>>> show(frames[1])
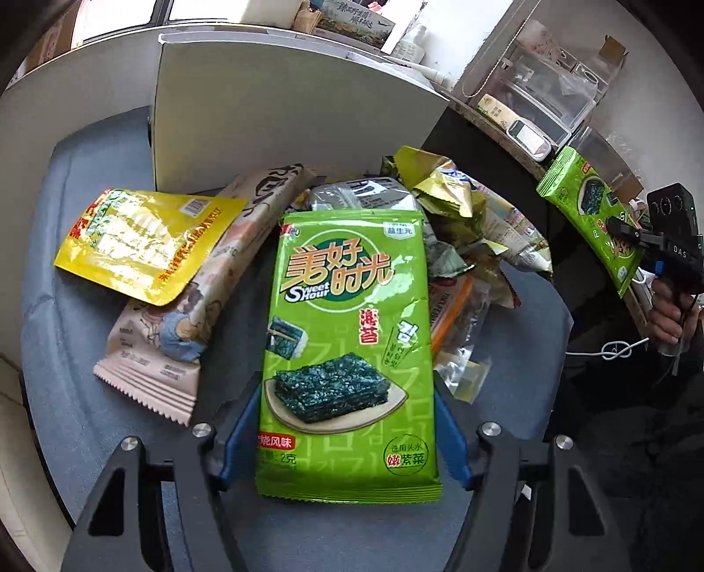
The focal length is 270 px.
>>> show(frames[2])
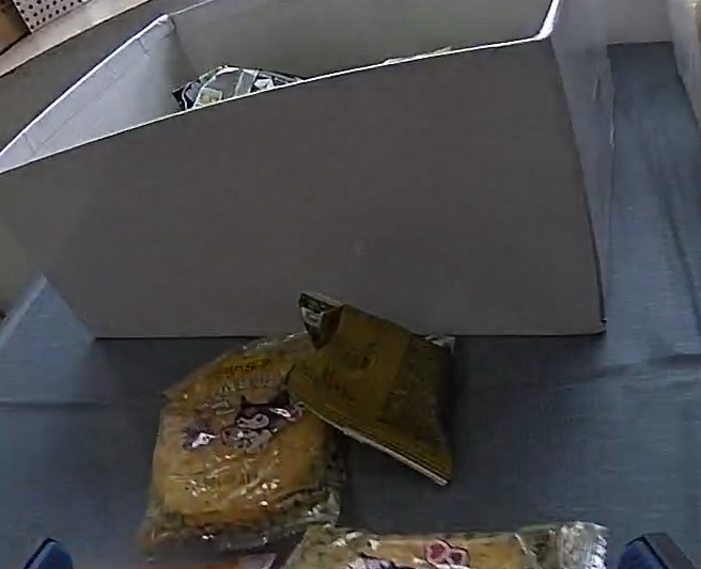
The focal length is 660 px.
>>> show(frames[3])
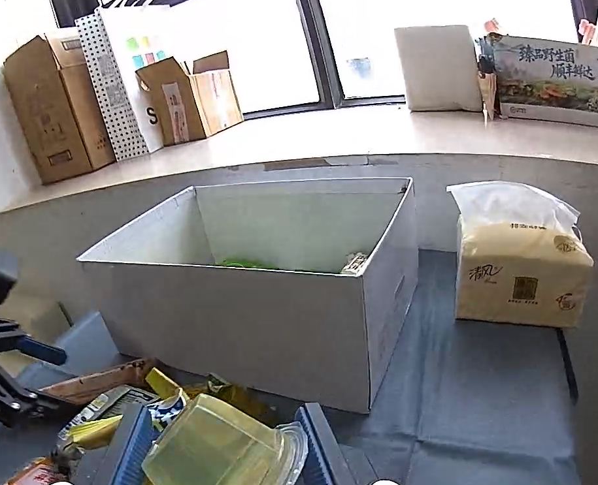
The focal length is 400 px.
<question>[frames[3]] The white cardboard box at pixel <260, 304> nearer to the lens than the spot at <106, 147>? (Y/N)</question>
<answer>Y</answer>
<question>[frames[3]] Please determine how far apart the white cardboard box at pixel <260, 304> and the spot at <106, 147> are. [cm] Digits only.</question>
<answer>82.5</answer>
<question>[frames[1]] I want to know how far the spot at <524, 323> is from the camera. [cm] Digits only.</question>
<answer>25.2</answer>
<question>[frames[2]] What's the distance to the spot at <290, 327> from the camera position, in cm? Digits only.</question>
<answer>30.1</answer>
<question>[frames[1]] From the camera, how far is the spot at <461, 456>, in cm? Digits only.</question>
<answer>6.8</answer>
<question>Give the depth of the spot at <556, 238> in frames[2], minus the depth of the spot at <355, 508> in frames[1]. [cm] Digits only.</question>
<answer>11.1</answer>
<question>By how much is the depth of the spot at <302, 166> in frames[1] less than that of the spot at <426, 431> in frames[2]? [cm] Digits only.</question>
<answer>5.2</answer>
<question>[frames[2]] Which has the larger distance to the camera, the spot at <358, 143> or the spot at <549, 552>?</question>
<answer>spot at <358, 143></answer>
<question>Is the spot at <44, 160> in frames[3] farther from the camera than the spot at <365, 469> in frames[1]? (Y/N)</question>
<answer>Y</answer>
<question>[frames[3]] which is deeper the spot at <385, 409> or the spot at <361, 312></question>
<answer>spot at <385, 409></answer>
